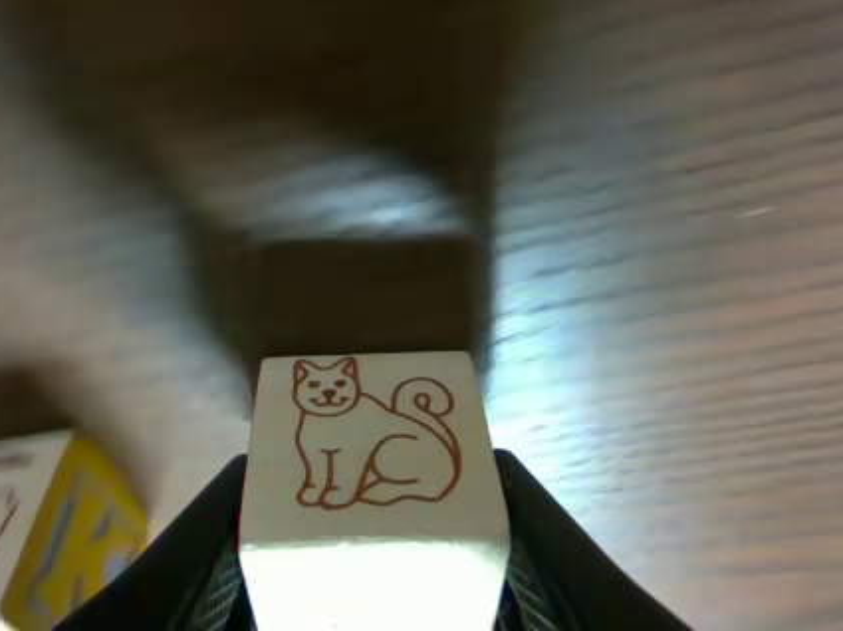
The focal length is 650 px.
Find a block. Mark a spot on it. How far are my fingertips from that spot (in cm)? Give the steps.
Where the fingertips would meet: at (361, 507), depth ≈ 9.5 cm
Block: at (375, 528), depth ≈ 7.7 cm
Ahead = object depth - fingertip depth = 7.7 - 9.5 = -1.8 cm
Right of the fingertips ≈ 0.2 cm
Down from the fingertips ≈ -0.4 cm
Straight-line distance = √(ahead² + right² + down²) = √((-1.8)² + 0.2² + (-0.4)²) = 1.9 cm
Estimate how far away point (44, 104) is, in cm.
7.2
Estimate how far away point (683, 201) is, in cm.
8.0
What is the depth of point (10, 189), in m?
0.08
